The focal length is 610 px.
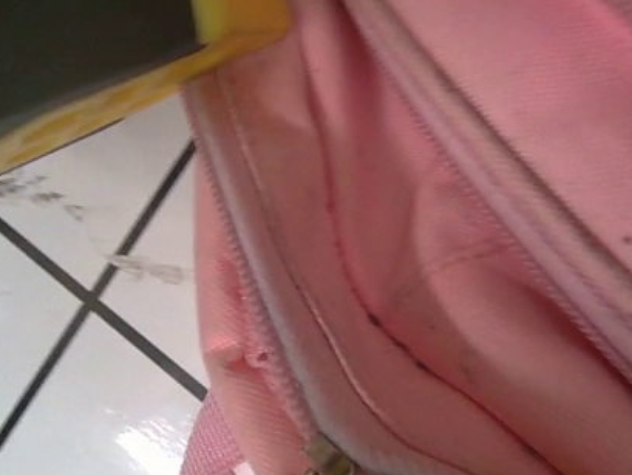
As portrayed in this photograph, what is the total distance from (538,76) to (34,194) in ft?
0.497

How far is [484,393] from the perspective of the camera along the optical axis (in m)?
0.107

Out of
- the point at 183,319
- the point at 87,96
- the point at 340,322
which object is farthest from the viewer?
the point at 183,319

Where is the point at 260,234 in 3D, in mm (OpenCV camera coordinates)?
(-10, 0, 108)

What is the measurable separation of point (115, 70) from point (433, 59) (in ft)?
0.213

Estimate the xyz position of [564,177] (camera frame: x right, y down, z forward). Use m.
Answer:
(0.045, -0.011, 0.110)

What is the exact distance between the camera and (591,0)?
0.111m

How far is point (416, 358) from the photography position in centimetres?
11.4

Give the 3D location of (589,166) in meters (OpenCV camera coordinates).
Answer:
(0.048, -0.013, 0.108)

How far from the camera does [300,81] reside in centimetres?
12.2

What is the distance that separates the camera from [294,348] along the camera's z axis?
3.79 inches

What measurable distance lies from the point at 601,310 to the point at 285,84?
7.2cm

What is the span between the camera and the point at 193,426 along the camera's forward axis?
170mm

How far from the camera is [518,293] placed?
0.375 ft

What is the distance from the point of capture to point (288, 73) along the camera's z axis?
4.74 inches

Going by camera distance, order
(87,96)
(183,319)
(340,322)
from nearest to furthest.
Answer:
(87,96), (340,322), (183,319)

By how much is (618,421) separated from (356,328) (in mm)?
48

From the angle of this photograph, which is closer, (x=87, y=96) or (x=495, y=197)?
(x=87, y=96)

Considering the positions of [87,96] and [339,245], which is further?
[339,245]

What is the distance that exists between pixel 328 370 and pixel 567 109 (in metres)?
0.064

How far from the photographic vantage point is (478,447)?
95 mm

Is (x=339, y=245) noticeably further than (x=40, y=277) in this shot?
No

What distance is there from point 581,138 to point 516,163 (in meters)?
0.012
